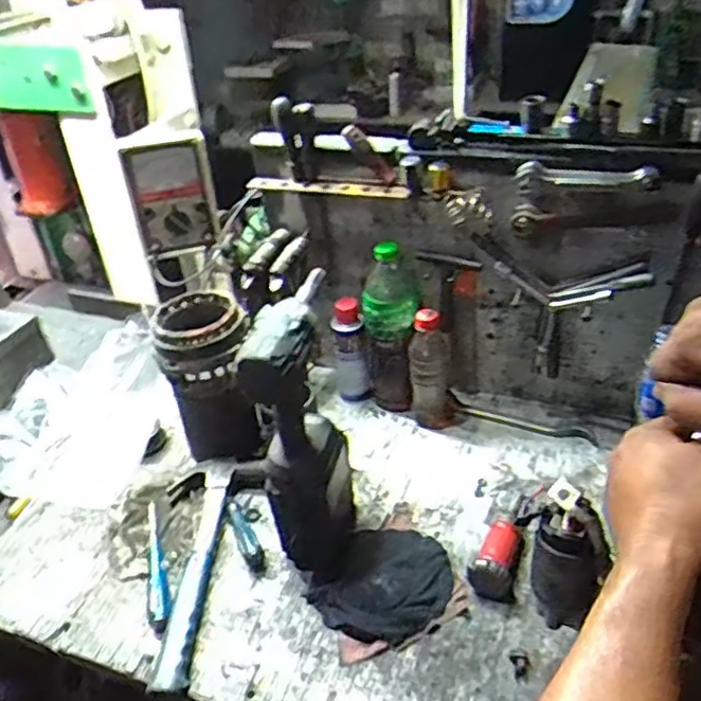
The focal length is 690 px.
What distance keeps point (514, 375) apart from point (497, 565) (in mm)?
371

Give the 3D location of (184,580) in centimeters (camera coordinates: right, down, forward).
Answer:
(-19.9, 27.7, 82.6)

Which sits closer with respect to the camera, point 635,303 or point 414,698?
point 414,698

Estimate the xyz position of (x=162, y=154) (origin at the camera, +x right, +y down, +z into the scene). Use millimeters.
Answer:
(-282, -294, 1030)

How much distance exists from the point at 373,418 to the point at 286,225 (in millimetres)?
331

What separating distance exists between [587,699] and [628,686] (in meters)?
0.023

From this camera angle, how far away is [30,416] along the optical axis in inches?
43.22

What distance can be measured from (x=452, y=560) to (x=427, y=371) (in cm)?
28.3

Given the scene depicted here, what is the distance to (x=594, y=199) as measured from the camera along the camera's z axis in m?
0.825

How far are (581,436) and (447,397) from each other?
0.682 ft

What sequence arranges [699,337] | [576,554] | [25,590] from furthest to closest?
[25,590] > [576,554] > [699,337]

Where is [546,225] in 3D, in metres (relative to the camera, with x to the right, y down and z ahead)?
(0.253, -0.161, 0.885)

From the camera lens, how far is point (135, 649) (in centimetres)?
78.2

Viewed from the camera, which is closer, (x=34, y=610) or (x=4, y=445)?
(x=34, y=610)

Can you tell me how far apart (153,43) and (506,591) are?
4.268 feet

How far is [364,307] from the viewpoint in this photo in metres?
1.019

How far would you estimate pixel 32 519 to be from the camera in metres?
0.965

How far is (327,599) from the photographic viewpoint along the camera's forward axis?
80.1 cm

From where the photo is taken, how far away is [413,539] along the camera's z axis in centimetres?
86.5

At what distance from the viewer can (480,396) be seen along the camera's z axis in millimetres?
1091

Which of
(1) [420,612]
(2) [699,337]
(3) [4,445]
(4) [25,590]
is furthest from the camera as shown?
(3) [4,445]

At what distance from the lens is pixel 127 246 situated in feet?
4.851
